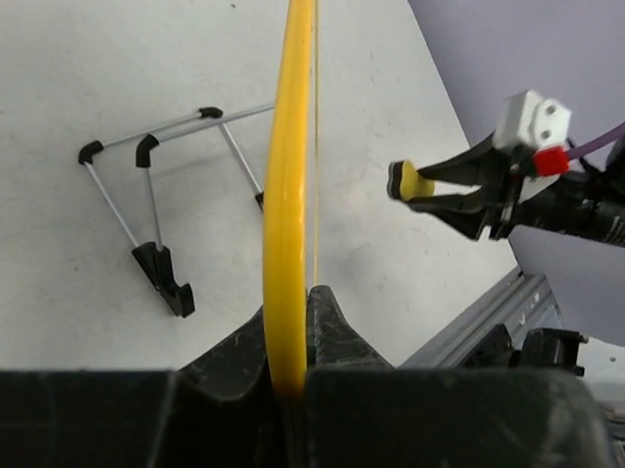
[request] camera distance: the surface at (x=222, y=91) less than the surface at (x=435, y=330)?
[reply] yes
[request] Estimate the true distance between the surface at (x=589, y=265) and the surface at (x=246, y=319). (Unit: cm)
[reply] 63.9
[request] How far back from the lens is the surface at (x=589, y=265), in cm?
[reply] 79.8
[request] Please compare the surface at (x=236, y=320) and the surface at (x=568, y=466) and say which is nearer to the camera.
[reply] surface at (x=568, y=466)
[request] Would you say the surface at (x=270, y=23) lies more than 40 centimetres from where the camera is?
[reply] yes
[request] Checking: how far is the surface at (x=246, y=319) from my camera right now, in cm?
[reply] 46.9
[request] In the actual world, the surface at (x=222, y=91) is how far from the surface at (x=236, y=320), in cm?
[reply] 25.0
